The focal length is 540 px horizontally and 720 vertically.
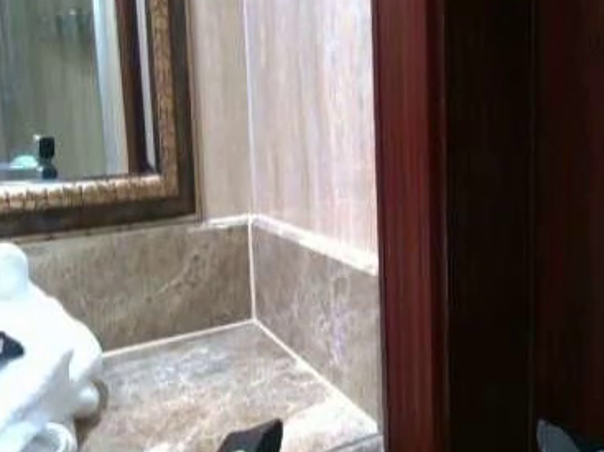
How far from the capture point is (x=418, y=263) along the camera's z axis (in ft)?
1.41

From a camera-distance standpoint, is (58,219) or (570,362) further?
(58,219)

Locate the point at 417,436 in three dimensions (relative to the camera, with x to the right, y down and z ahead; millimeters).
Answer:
(99, 134, 440)

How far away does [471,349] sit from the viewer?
1.419ft

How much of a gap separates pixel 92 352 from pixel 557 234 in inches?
18.25

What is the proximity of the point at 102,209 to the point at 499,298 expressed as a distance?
519 mm

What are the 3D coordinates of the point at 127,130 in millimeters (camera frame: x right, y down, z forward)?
(-224, -94, 761)

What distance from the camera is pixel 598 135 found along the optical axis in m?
0.38

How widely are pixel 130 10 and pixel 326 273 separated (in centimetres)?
39.2

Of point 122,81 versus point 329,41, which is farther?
point 122,81

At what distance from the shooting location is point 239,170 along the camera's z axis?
2.693ft

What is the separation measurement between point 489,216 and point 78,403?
1.370ft

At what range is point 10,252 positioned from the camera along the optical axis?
1.973 ft

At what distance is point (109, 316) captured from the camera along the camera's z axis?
29.53 inches

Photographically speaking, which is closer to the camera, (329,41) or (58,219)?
(329,41)

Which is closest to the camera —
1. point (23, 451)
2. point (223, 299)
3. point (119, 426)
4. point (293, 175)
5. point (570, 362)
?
point (570, 362)

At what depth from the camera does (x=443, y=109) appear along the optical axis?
41.0 cm

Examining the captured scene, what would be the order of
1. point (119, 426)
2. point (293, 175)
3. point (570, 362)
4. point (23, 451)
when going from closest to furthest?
point (570, 362) → point (23, 451) → point (119, 426) → point (293, 175)

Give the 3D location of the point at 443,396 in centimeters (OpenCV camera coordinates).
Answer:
(11.9, 10.7, 43.1)

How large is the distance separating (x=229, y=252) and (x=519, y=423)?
474 mm

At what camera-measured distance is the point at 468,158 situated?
0.42 metres

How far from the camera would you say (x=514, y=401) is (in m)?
0.45

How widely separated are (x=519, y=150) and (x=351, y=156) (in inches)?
6.92
